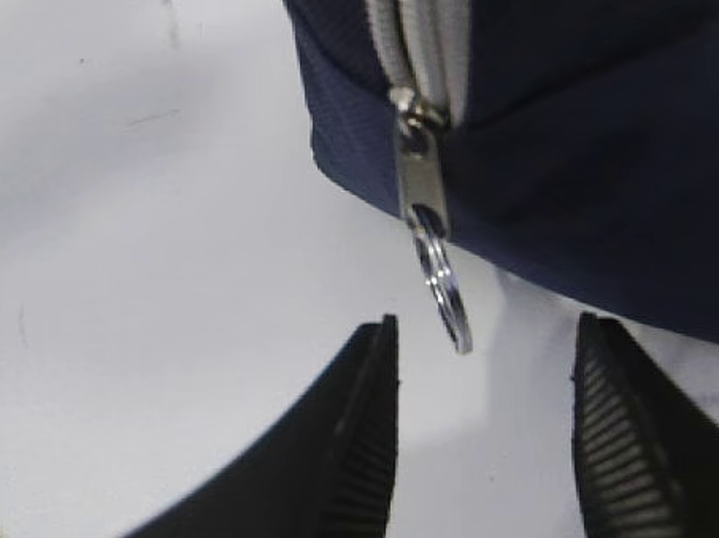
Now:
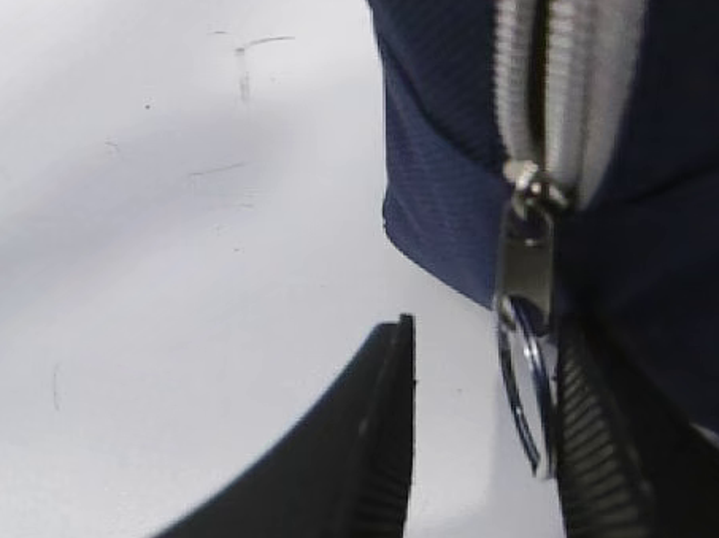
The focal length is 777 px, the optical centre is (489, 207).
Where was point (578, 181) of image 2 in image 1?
[448, 103]
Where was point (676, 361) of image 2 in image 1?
[560, 249]
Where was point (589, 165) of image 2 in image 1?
[452, 89]
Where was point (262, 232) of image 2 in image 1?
[202, 172]
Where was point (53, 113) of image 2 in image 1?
out of view
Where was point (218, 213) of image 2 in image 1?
[158, 157]
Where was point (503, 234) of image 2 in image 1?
[398, 150]
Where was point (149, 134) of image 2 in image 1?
[85, 86]
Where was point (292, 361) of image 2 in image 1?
[239, 285]
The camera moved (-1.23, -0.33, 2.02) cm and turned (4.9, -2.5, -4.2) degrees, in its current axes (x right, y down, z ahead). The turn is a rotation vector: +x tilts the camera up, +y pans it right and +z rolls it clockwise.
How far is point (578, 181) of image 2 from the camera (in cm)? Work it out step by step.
Same point in image 1: (448, 103)
Lens distortion: small
With the camera's turn undone = (448, 103) rotated by (-4.9, 2.5, 4.2) degrees = (487, 169)
Parallax in x = 487 - 578 = -91 px
Pixels from centre = 487 - 489 = -2 px
Depth = (focal length * move right - pixels from centre * move ahead) / parallax = (777 * (-1.23) - (-2) * 2.02) / (-91) = (-955.71 - (-4.04)) / (-91) = -951.67 / (-91) = 10.5 cm
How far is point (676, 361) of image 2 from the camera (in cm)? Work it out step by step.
Same point in image 1: (560, 249)
Lens distortion: small
With the camera's turn undone = (560, 249) rotated by (-4.9, 2.5, 4.2) degrees = (589, 323)
Parallax in x = 589 - 676 = -87 px
Pixels from centre = 589 - 489 = 100 px
Depth = (focal length * move right - pixels from centre * move ahead) / parallax = (777 * (-1.23) - 100 * 2.02) / (-87) = (-955.71 - 202) / (-87) = -1157.71 / (-87) = 13.3 cm
